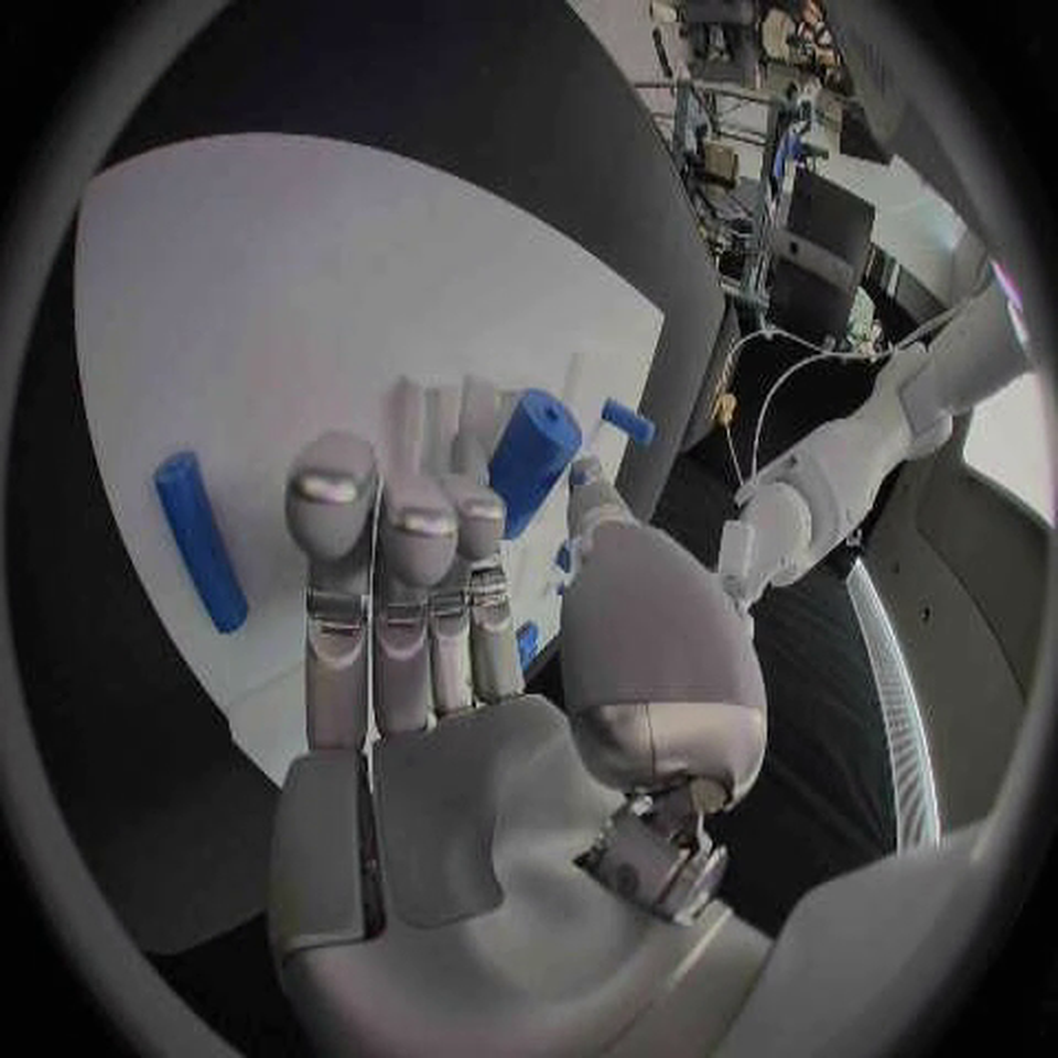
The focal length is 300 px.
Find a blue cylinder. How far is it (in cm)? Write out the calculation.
Position in the image: (541, 435)
Endpoints: (497, 448), (554, 481)
Size in the image = √((554 − 497)² + (481 − 448)²) = 66 px
Real size ≈ 3.0 cm
Distance = focal length × real size ÷ size in the image = 300 × 3.0 ÷ 66 = 13.6 cm
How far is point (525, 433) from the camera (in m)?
0.131
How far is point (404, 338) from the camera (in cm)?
9.5
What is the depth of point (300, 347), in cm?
7.0
